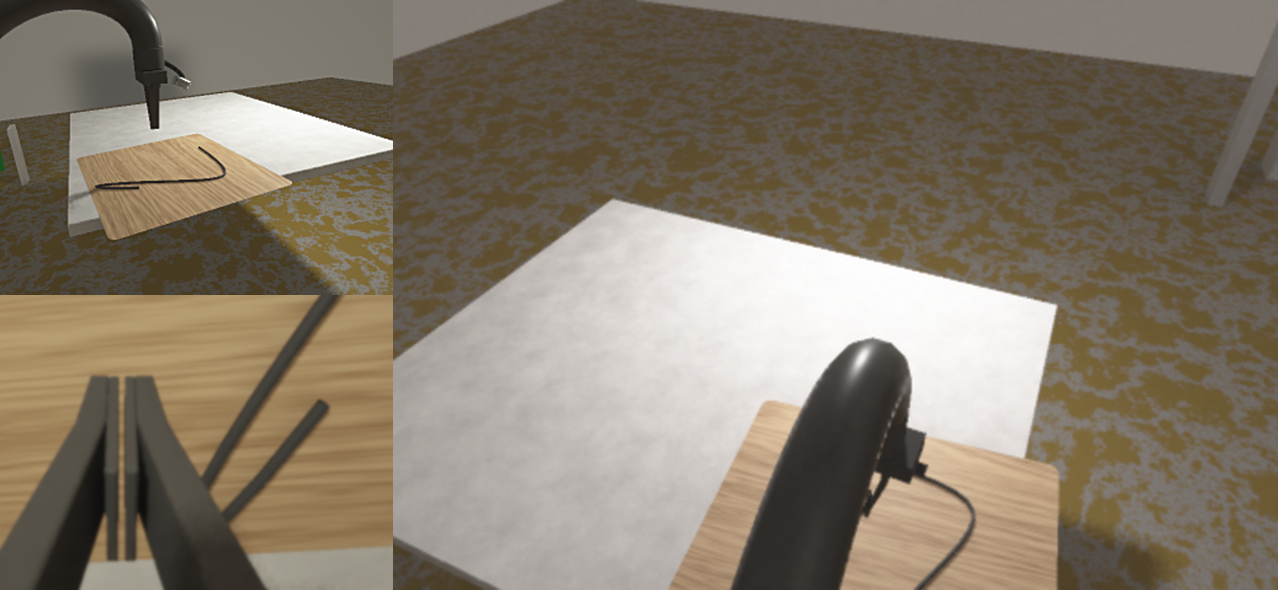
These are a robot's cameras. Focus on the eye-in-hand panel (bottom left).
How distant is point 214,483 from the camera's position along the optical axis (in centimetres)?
29.7

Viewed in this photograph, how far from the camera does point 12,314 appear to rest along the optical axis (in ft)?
0.729

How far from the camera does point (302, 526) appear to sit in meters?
0.324

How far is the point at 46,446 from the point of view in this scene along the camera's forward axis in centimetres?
27.1

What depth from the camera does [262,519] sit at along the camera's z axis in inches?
12.49

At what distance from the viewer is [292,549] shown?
1.100ft
